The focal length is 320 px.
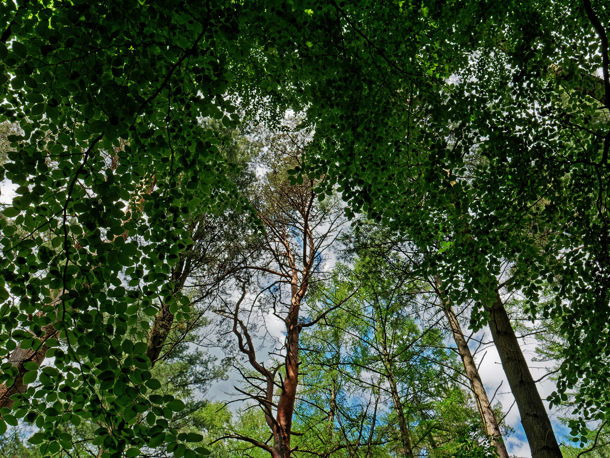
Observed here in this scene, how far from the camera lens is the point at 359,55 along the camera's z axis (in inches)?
122

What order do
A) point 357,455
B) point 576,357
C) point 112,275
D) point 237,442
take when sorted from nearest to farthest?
point 112,275 < point 576,357 < point 357,455 < point 237,442

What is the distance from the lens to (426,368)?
763 cm

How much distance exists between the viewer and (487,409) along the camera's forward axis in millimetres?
5359

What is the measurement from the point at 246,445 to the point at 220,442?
2818 mm

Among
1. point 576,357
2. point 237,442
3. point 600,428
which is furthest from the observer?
point 237,442

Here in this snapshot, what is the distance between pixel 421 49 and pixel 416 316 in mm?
5080

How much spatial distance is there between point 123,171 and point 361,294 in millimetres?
7010

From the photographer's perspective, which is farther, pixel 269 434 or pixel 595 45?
pixel 269 434

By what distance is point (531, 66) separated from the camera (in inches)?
143

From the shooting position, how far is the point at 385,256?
694cm

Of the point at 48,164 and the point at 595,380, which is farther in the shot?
the point at 48,164

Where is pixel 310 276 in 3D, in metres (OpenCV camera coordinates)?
(0.12, 1.06, 7.18)

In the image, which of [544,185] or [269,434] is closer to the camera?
[544,185]

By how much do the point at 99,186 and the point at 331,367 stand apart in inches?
224

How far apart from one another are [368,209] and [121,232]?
1910mm

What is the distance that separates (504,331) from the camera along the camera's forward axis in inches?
166

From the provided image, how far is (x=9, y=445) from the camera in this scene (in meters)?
11.3

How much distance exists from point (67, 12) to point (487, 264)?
12.6ft

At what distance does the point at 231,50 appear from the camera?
207 centimetres

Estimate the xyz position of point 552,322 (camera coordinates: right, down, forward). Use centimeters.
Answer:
(638, 240, 825)

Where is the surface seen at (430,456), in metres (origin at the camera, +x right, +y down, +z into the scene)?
(2.67, 4.84, 6.80)

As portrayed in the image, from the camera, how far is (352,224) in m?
3.19
